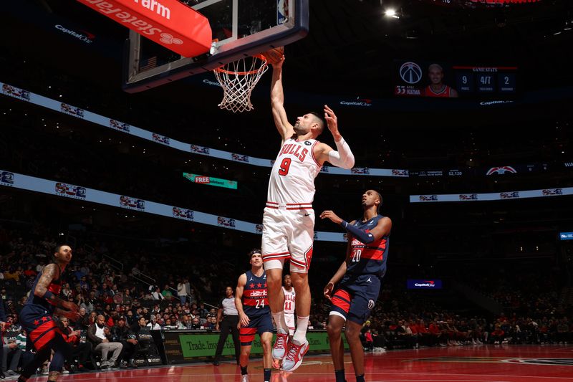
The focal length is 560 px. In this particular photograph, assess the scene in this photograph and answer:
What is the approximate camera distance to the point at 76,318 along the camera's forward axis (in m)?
7.08

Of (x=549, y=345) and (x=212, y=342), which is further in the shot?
(x=549, y=345)

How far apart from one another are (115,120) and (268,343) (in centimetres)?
2283

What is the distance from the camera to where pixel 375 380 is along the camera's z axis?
8953mm

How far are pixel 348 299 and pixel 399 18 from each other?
81.1 feet

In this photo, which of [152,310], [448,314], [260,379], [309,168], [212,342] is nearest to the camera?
[309,168]

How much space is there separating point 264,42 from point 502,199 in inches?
1431

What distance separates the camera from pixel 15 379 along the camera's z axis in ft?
37.2

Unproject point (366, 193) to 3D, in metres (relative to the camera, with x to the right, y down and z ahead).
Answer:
(1.05, 0.04, 7.29)

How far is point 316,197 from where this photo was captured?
41062 mm

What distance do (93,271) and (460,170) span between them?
27061 millimetres

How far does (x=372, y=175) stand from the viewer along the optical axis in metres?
39.4

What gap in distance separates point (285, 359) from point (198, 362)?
11.0 metres

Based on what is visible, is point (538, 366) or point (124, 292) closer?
point (538, 366)

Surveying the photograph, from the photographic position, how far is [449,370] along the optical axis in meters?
11.3

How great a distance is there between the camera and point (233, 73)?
8.88 m

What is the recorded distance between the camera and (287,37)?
6.56 meters

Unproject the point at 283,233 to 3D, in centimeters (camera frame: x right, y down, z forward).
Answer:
(-3, 43, 570)

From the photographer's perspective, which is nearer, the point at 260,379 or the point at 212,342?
the point at 260,379

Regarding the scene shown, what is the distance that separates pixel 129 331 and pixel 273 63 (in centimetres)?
1123

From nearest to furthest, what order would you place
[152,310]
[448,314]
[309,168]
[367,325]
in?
[309,168], [152,310], [367,325], [448,314]

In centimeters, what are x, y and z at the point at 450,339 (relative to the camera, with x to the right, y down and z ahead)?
(865, 784, 2945)

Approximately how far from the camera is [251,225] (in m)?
34.5
